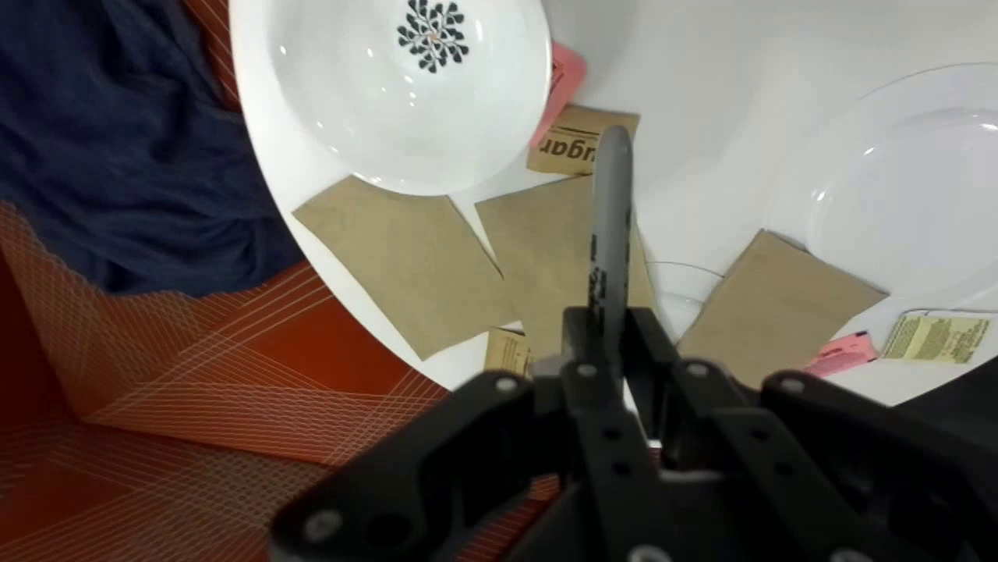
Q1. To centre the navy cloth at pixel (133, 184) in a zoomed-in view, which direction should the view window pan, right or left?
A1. left

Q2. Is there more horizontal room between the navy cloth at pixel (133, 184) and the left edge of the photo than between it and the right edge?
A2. no

